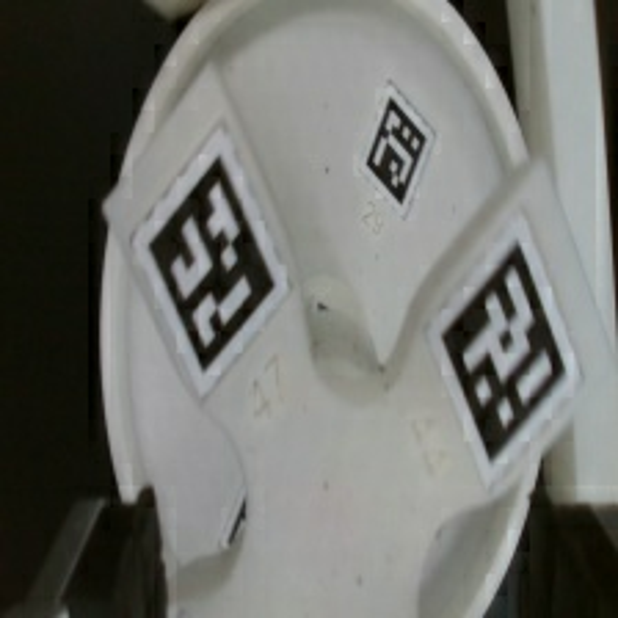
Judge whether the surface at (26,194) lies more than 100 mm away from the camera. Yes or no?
Yes.
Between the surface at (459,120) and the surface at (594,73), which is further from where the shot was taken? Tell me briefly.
The surface at (459,120).
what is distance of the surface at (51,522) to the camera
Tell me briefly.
Around 221 mm.
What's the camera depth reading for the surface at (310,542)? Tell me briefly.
Around 98 mm.
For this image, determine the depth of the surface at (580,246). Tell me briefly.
The depth is 178 mm.
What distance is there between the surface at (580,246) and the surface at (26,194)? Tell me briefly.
About 247 mm.
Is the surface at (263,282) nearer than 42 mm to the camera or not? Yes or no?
No.
